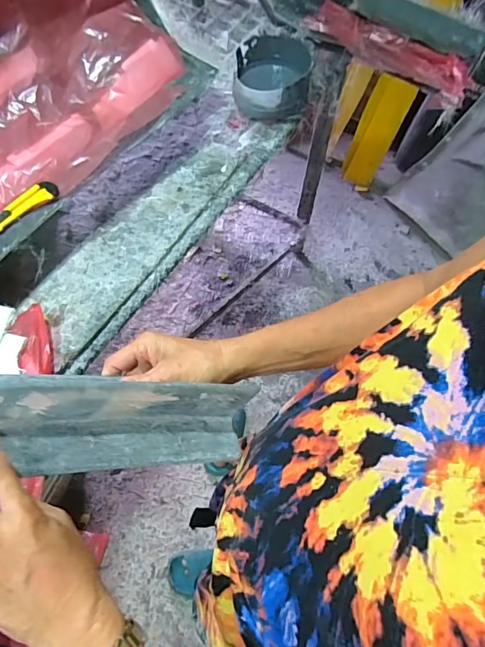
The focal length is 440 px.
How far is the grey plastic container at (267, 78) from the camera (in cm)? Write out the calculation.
Edges: (272, 35), (272, 121)
Real size ≈ 19.5 cm
Size in the image = 121 - 35 = 86 px
Depth = focal length * real size / size in the image = 440 * 19.5 / 86 = 99.8 cm
